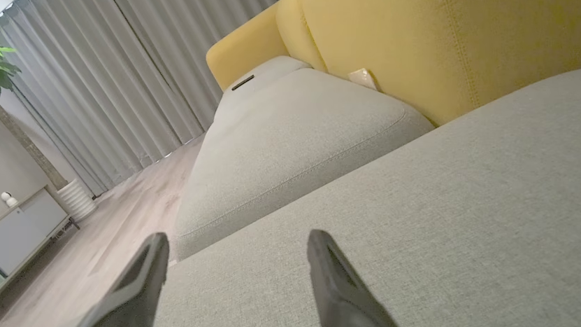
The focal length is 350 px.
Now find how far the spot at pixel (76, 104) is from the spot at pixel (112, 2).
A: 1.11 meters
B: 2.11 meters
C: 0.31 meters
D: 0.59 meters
A
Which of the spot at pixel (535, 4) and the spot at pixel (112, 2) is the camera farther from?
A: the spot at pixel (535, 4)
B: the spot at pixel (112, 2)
B
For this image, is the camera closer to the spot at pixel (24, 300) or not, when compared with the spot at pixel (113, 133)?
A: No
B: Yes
B
